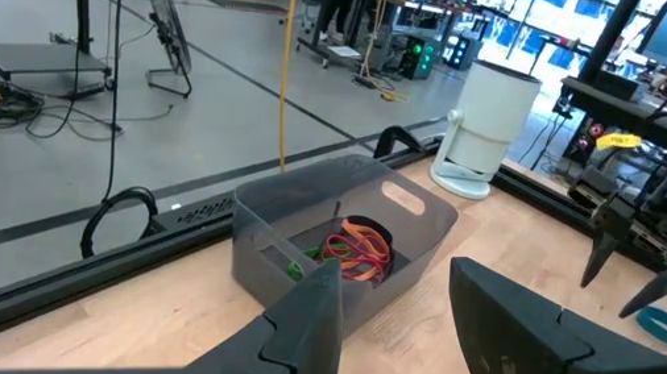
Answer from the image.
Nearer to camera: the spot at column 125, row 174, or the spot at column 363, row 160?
The spot at column 363, row 160 is closer.
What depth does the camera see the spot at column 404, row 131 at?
72.8 cm, roughly.
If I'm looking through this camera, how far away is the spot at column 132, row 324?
Estimated at 31.1 cm.
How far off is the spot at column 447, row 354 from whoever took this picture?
Roughly 36.5 cm.
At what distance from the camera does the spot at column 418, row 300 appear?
I'd say 41.7 cm.
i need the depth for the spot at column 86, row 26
About 264.3 cm.
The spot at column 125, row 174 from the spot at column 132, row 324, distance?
Around 183.4 cm, point to point.
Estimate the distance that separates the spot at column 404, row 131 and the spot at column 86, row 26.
Best guess: 264.5 cm.
